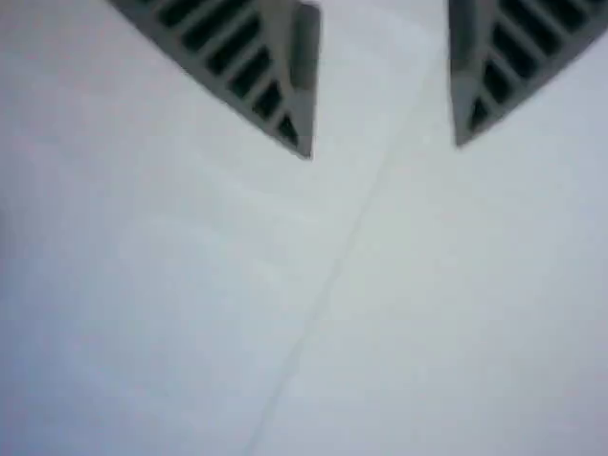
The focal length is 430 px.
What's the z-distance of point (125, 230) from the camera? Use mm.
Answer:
274
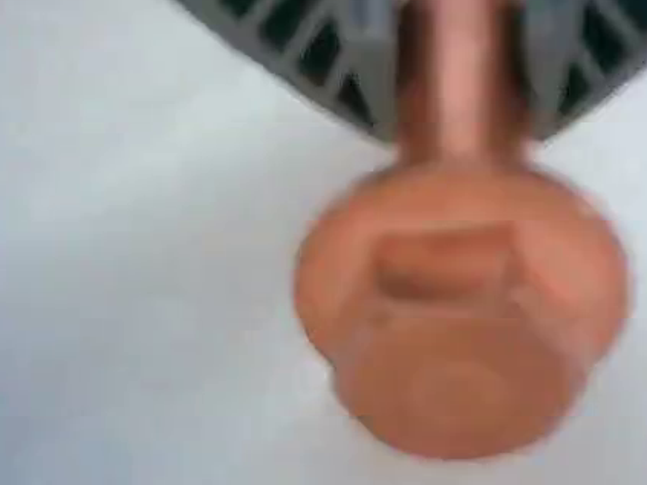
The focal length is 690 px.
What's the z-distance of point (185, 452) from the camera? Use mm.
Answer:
185
